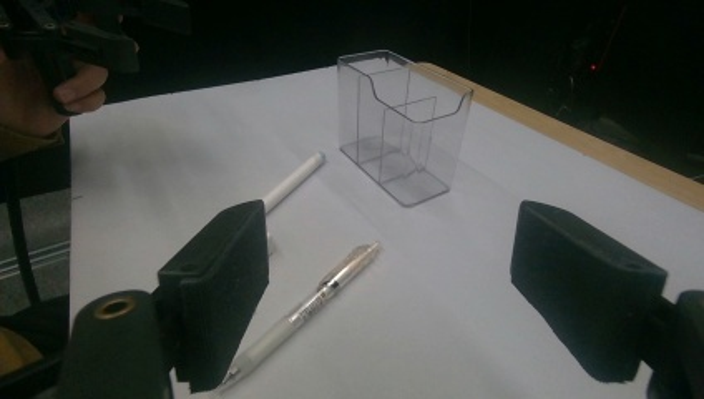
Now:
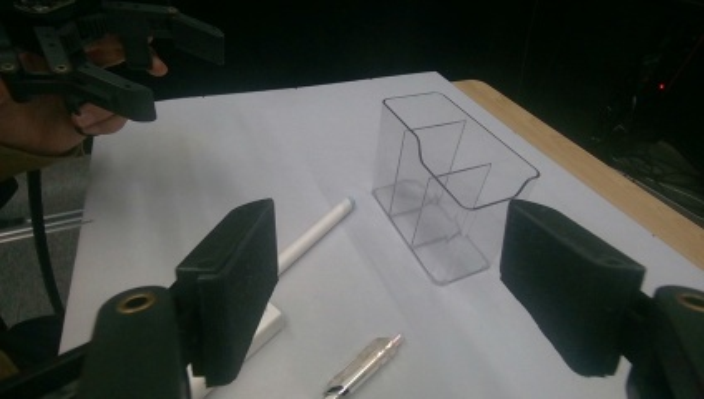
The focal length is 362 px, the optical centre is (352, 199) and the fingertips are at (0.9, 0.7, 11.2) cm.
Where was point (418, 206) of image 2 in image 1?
[381, 153]
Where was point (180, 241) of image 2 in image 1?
[171, 210]
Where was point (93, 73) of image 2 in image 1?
[80, 29]
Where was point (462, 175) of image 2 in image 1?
[414, 105]
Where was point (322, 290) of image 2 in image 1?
[305, 222]
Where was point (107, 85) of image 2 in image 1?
[93, 38]
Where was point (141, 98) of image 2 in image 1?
[126, 47]
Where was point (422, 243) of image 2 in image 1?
[388, 179]
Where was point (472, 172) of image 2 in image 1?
[422, 102]
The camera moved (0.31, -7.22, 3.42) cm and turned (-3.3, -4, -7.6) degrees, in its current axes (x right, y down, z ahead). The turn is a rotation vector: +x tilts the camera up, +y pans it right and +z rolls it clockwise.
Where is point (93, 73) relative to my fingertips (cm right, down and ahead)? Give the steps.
In image 1: (80, 29)
Lens distortion: small
Without the rotation = (80, 29) rotated by (3.3, 4, 7.6) degrees = (135, -21)
Shift in y = -21 - 73 = -94 px
Pixels from centre = -21 - 199 = -220 px
Depth = (focal length * move down - pixels from centre * move ahead) / shift = (362 * (-7.22) - (-220) * 3.42) / (-94) = (-2613.64 - (-752.4)) / (-94) = -1861.24 / (-94) = 19.8 cm
Right of the camera = (x - centre x) * depth / focal length = (93 - 352) * 19.8 / 362 = -14.2 cm
Down from the camera = (y - centre y) * depth / focal length = (73 - 199) * 19.8 / 362 = -6.9 cm
From the fingertips = (right, down, depth) - fingertips = (-14.2, -6.9, 19.8) - (0.9, 0.7, 11.2) = (-15.1, -7.6, 8.6) cm
Between the fingers? no
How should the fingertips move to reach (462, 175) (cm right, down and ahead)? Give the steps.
In image 1: (414, 105)
Lens distortion: small
Without the rotation = (414, 105) rotated by (3.3, 4, 7.6) degrees = (455, 92)
Shift in y = 92 - 175 = -83 px
Pixels from centre = 92 - 199 = -107 px
Depth = (focal length * move down - pixels from centre * move ahead) / shift = (362 * (-7.22) - (-107) * 3.42) / (-83) = (-2613.64 - (-365.94)) / (-83) = -2247.7 / (-83) = 27.1 cm
Right of the camera = (x - centre x) * depth / focal length = (462 - 352) * 27.1 / 362 = 8.2 cm
Down from the camera = (y - centre y) * depth / focal length = (175 - 199) * 27.1 / 362 = -1.8 cm
From the fingertips = (right, down, depth) - fingertips = (8.2, -1.8, 27.1) - (0.9, 0.7, 11.2) = (7.3, -2.5, 15.9) cm
Between the fingers? no
